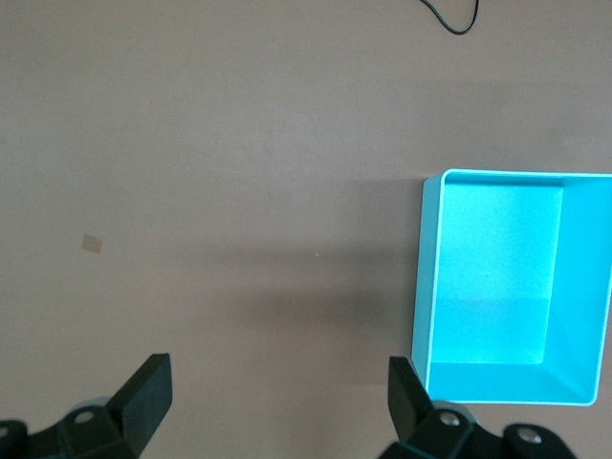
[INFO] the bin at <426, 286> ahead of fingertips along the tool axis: 35.7 cm
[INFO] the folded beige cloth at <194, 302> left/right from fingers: not visible
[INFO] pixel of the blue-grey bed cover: not in frame
